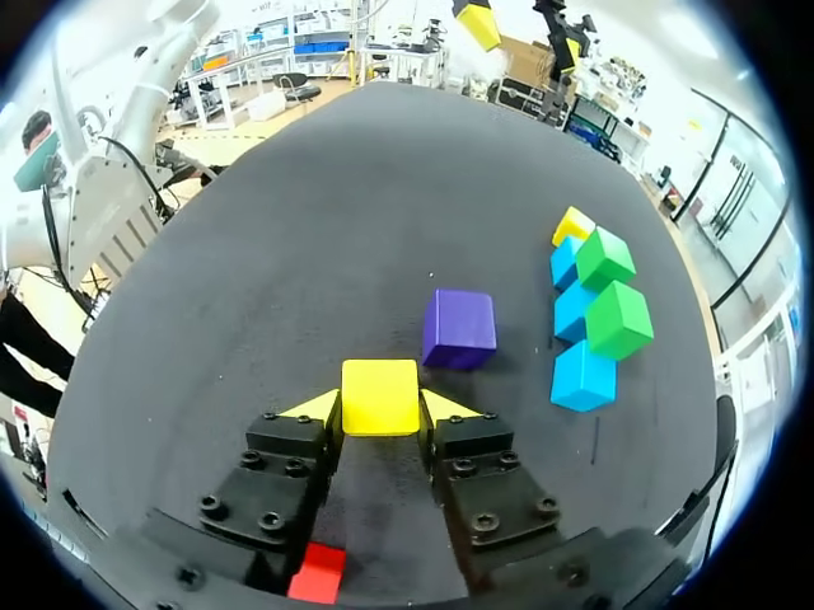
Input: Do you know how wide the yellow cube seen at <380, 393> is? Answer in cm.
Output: 3.0 centimeters
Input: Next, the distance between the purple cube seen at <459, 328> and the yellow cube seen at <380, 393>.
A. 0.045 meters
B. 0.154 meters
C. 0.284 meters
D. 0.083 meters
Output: A
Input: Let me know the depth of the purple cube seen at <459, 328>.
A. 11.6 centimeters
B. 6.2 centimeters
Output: A
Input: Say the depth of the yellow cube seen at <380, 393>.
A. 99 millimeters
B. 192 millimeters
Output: A
